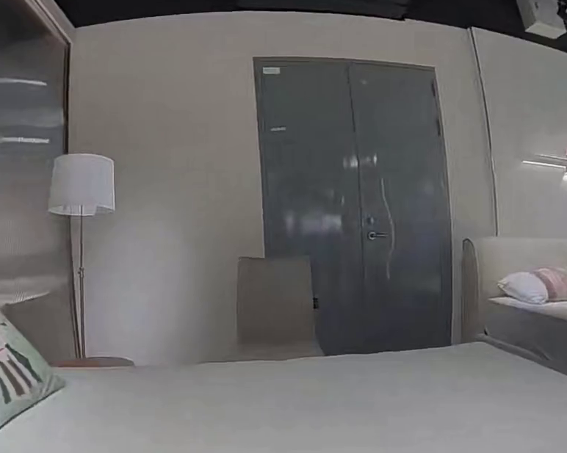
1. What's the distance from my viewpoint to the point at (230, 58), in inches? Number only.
117.9
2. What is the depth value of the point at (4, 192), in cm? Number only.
183.8
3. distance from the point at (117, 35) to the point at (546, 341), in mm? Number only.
3602
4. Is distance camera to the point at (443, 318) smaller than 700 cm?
Yes
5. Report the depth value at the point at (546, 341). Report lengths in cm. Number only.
212.9
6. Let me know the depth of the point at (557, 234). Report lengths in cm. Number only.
325.2
